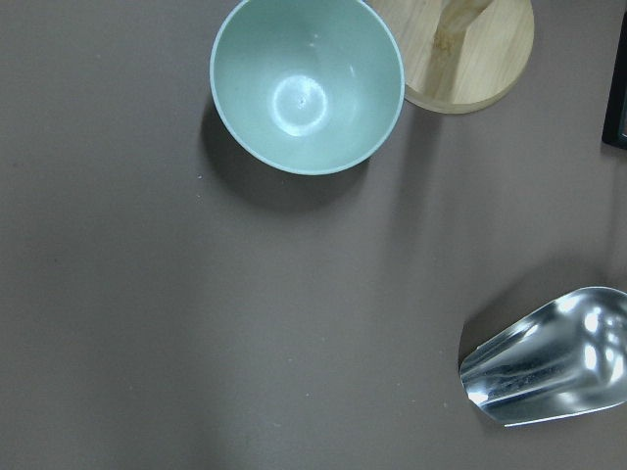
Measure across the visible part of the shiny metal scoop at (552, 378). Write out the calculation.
Actual span ≈ 8.9 cm
Opposite edges: (538, 310), (560, 417)
Span in the image = √((560 − 538)² + (417 − 310)²) = 109 px
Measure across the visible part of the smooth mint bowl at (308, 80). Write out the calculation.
Actual span ≈ 13.4 cm
Opposite edges: (211, 87), (404, 87)
Span in the image = 404 − 211 = 193 px
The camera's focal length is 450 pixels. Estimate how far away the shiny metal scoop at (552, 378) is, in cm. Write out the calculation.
Distance from the camera = focal length × actual span ÷ span in the image = 450 × 8.9 ÷ 109 = 36.7 cm
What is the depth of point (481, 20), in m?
0.386
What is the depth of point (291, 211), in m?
0.360
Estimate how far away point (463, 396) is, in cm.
37.5
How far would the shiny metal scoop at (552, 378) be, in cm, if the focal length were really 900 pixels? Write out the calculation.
Distance from the camera = focal length × actual span ÷ span in the image = 900 × 8.9 ÷ 109 = 73.5 cm
